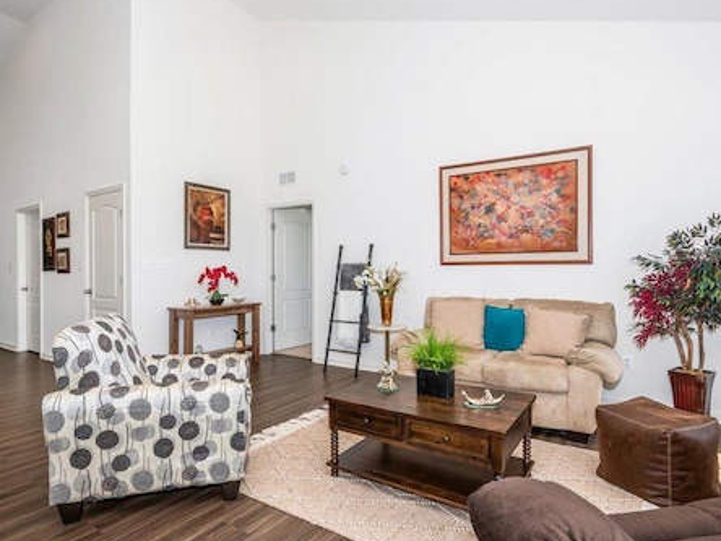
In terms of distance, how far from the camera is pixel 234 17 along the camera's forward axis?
591 centimetres

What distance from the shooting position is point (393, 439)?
8.15ft

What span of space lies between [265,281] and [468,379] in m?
3.64

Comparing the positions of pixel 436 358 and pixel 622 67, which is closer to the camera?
pixel 436 358

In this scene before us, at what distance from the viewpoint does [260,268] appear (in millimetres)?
6401

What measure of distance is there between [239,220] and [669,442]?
5228mm

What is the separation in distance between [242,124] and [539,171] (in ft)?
12.8

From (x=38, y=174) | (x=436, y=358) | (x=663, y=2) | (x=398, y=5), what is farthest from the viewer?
(x=38, y=174)

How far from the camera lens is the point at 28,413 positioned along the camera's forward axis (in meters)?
3.90

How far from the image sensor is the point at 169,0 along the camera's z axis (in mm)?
5220

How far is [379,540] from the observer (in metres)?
2.07

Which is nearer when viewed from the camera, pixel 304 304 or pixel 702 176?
pixel 702 176

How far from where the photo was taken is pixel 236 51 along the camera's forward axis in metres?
5.98

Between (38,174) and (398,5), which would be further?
(38,174)

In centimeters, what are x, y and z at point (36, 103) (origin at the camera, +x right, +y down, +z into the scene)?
(-451, -234, 646)

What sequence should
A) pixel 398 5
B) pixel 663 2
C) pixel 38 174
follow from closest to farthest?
pixel 663 2 → pixel 398 5 → pixel 38 174

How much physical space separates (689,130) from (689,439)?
2.64m

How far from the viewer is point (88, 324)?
8.21 feet

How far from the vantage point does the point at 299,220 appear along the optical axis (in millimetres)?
6693

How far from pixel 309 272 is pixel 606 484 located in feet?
16.6

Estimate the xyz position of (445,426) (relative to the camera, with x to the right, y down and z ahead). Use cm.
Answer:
(45, 81, 232)

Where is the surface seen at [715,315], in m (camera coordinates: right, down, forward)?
(2.44, 0.31, 3.01)

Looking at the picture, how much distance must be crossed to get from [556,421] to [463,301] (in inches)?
58.4
